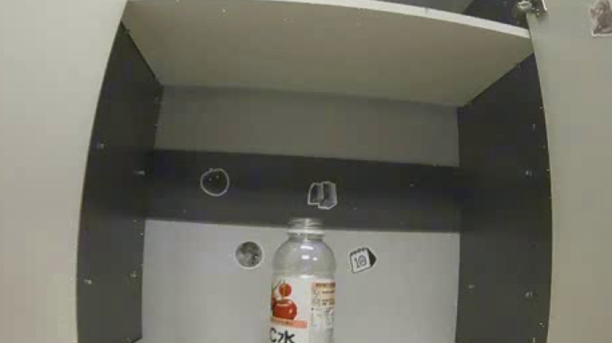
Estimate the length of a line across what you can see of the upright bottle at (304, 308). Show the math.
True span ≈ 5.8 cm
Edges: (269, 307), (334, 309)
Span in pixels = √((334 − 269)² + (309 − 307)²) = 65 px
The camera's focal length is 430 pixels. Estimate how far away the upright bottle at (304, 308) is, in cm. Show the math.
Depth = focal length × true span ÷ span in pixels = 430 × 5.8 ÷ 65 = 38.4 cm
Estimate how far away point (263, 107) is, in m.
0.606
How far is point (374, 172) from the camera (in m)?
0.629
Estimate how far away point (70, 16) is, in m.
0.242
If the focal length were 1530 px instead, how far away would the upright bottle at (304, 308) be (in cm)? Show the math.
Depth = focal length × true span ÷ span in pixels = 1530 × 5.8 ÷ 65 = 136.5 cm
